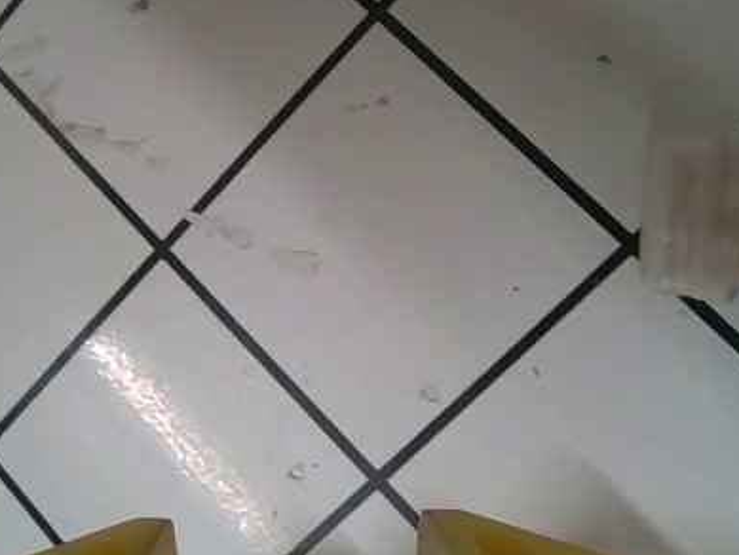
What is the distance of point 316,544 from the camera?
0.233 meters

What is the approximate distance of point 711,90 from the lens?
0.699 ft

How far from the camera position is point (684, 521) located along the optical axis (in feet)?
0.711

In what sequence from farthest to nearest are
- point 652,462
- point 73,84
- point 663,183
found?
point 73,84 → point 652,462 → point 663,183

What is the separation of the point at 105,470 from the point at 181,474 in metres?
0.028

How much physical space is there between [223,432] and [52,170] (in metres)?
0.106

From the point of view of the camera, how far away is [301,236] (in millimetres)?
232

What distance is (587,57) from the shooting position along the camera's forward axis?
0.218 m

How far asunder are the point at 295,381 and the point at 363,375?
0.85 inches

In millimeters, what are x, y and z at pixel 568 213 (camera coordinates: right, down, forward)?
(55, -18, 219)

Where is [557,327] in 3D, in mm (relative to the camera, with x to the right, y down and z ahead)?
(53, 14, 221)

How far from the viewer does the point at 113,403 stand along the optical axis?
243 mm

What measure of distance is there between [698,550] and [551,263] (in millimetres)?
88

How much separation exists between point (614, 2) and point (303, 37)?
8.9cm

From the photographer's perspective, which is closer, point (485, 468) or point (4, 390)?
point (485, 468)

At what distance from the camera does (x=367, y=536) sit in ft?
0.756

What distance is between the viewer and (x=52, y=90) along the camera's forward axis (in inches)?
9.60

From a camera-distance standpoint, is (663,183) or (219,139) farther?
(219,139)

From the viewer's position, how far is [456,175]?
0.224 meters

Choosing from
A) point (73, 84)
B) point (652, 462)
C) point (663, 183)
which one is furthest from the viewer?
point (73, 84)

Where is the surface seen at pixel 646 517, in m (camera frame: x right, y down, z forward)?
(0.076, 0.067, 0.218)

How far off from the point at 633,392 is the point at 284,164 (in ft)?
0.396

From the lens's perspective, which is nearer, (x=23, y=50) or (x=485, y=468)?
(x=485, y=468)
